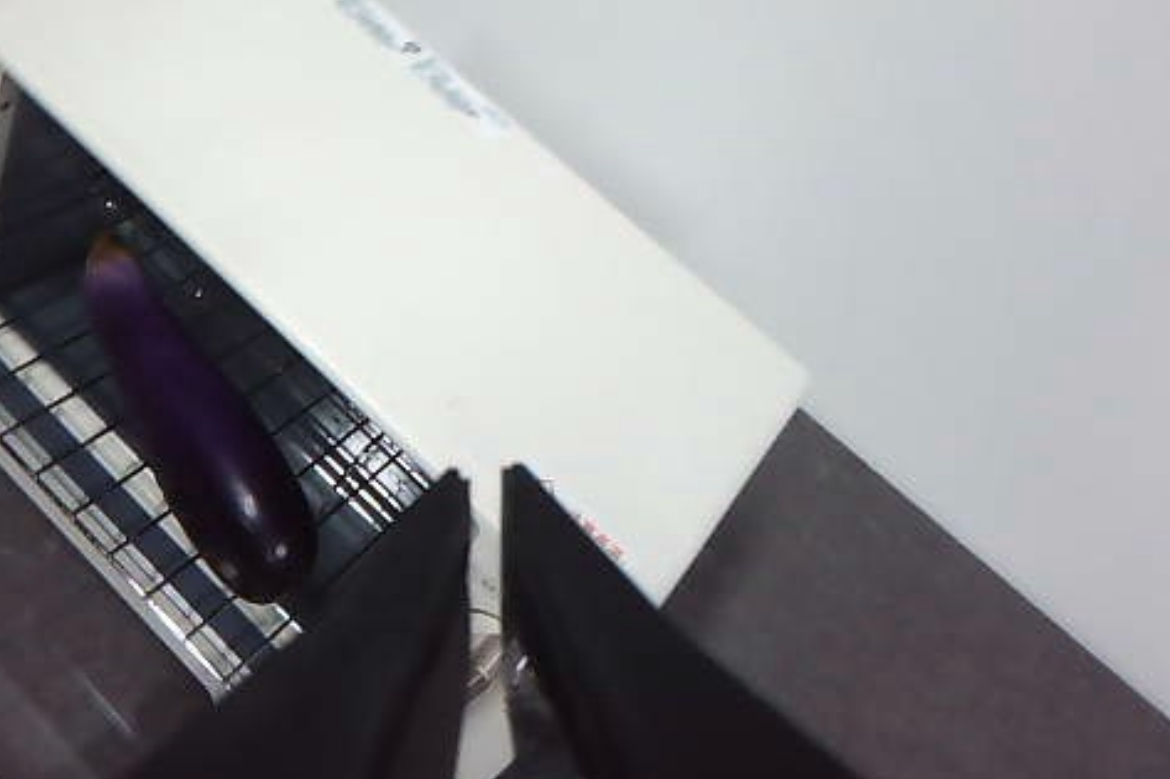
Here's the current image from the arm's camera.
Measured across, the eggplant comes to 4.9 cm.
Measured end to end, the eggplant is approximately 17.7 cm.
The eggplant sits 46.7 cm from the camera.
